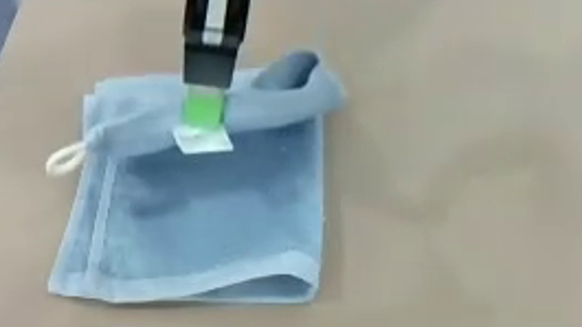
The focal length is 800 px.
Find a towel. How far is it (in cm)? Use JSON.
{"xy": [170, 227], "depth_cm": 53.7}
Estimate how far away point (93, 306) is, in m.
0.501
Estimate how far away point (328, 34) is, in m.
0.664
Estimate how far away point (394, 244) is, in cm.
52.5
